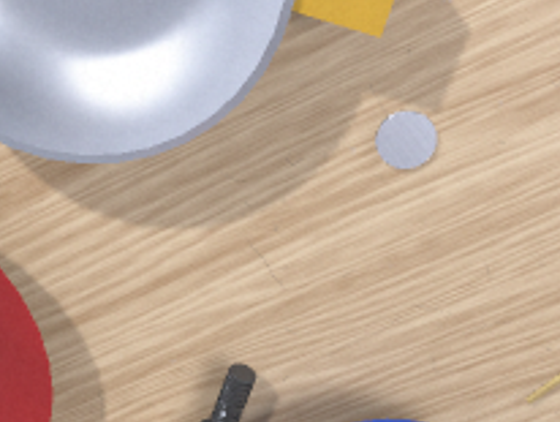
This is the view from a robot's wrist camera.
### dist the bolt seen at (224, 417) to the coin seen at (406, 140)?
approximately 5.3 inches

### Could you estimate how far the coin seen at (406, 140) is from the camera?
approximately 11.8 inches

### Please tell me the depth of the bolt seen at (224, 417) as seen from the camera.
approximately 13.3 inches

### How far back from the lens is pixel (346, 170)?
approximately 12.1 inches

